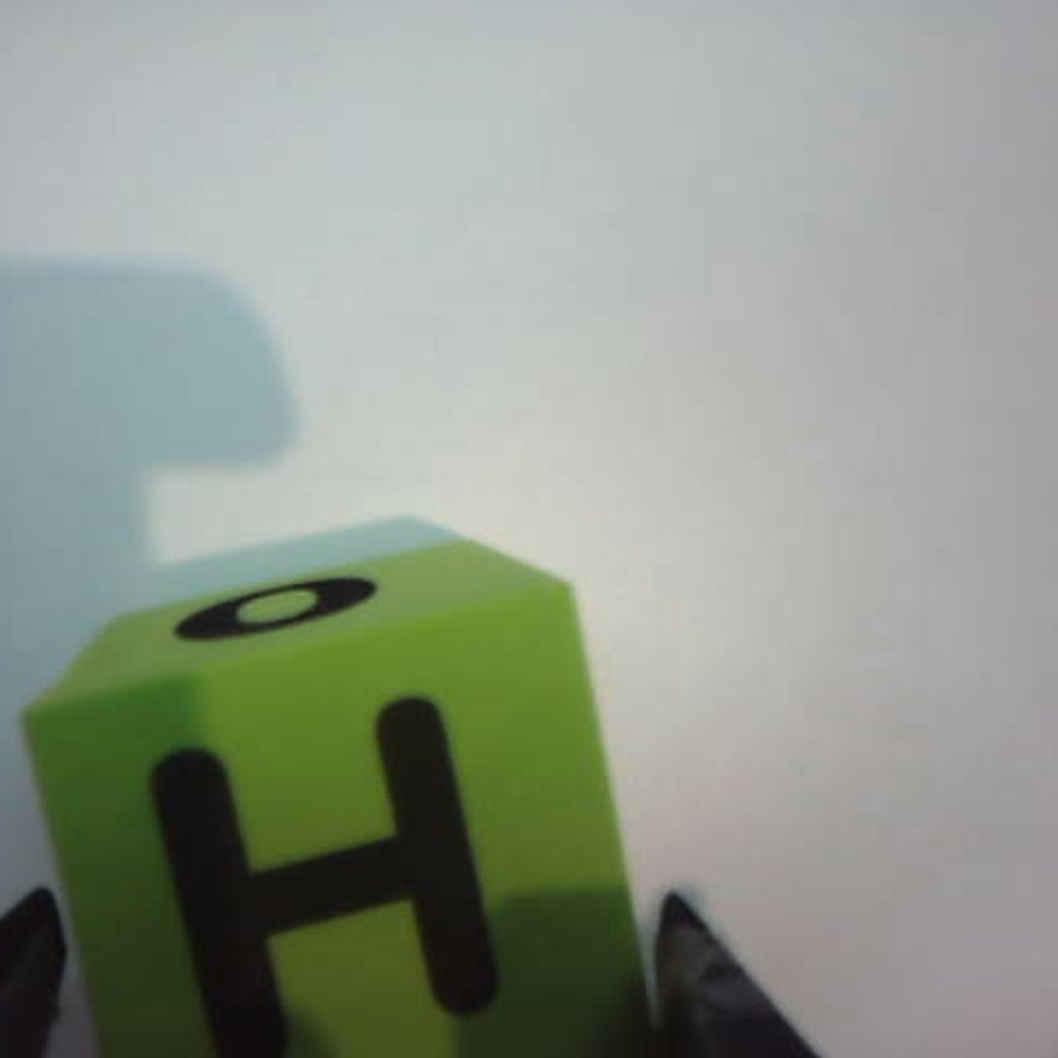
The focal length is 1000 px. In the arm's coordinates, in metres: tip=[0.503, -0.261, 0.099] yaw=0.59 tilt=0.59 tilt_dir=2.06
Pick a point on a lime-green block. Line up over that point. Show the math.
Lime-green block: at (329, 792)
Where the gripper would land: (355, 932)
Offset right in the image ≈ -0.003 m
Offset up in the image ≈ 0.014 m
Image right, in the arm's axes = (cos(yaw), sin(yaw)) = (cos(0.59), sin(0.59)) = (0.831, 0.556)
Image up, in the arm's axes = (-sin(yaw), cos(yaw)) = (-0.556, 0.831)
Move = offset right × image right + offset up × image up = -0.003 × (0.831, 0.556) + 0.014 × (-0.556, 0.831) = (-0.010, 0.010) m
Goal = tip + move = (0.503, -0.261) + (-0.010, 0.010) = (0.493, -0.251) m
Distance to move = √((-0.010)² + 0.010²) = 0.014 m
Already lined up (within 0.02 m)? 0.014 < 0.02, so yes
